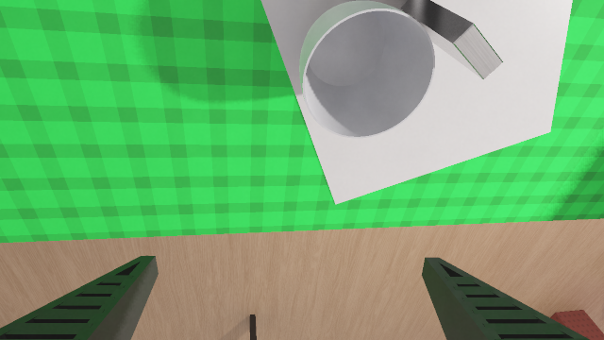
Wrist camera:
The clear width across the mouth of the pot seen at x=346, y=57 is 0.107m.
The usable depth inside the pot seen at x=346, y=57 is 0.077m.
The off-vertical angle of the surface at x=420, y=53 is 5°.
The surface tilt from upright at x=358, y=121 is 6°.
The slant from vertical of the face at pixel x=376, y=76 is 22°.
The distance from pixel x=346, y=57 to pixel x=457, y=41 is 0.122m.
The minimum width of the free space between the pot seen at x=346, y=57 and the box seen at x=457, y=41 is 0.007m.
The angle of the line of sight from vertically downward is 39°.
